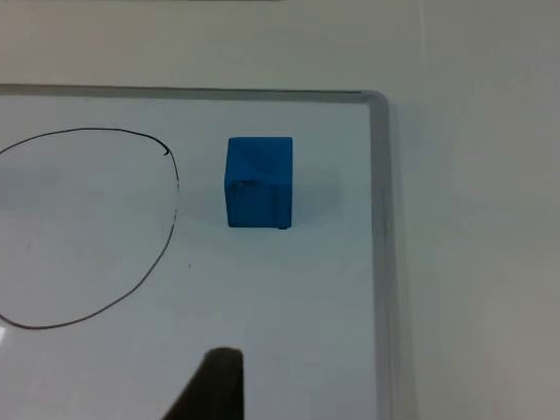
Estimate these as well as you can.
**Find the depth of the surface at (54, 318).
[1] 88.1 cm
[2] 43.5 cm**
[2]

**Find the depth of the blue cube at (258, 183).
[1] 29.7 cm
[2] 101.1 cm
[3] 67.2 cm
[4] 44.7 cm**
[4]

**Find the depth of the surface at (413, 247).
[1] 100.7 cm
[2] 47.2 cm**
[2]

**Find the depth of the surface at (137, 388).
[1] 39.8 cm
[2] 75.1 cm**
[1]

